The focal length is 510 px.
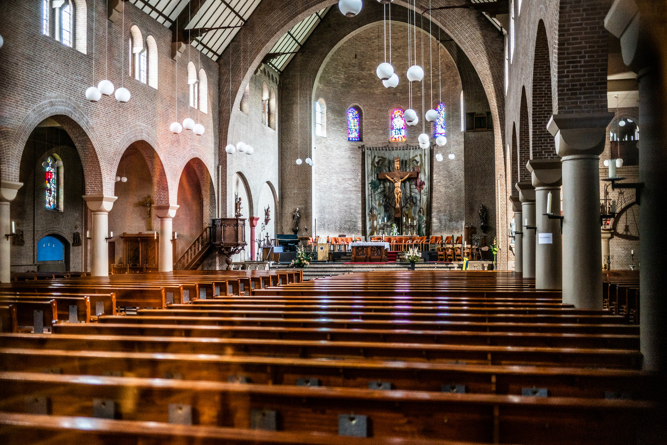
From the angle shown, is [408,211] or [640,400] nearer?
[640,400]

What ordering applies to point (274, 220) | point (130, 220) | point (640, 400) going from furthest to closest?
point (274, 220) → point (130, 220) → point (640, 400)

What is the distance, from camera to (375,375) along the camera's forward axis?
115 inches

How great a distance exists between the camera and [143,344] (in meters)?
3.70

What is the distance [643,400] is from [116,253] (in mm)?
20567

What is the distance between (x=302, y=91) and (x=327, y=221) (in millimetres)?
6967

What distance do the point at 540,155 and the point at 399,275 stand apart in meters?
4.78

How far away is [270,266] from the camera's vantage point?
69.9 ft

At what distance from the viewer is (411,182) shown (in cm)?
2867

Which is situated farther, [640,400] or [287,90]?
[287,90]

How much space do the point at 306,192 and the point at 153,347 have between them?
74.9ft

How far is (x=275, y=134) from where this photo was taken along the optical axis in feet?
86.0

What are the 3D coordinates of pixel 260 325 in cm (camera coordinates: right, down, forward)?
(-66, 93, 464)

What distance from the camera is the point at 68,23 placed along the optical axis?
44.4 ft

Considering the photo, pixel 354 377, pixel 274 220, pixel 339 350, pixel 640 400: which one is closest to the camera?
pixel 640 400

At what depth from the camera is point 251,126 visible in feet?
75.5

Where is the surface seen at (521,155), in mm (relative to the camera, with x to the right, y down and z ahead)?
(4656, -1675, 12719)

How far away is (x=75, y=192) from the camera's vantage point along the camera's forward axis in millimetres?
20609

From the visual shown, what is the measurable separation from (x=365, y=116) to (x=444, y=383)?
27.7 metres

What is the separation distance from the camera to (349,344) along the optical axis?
3.50 m

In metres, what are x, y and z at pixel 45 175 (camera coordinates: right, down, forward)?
(-10.86, -1.78, 19.33)

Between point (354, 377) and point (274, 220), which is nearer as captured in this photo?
point (354, 377)

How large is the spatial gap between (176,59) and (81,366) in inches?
655
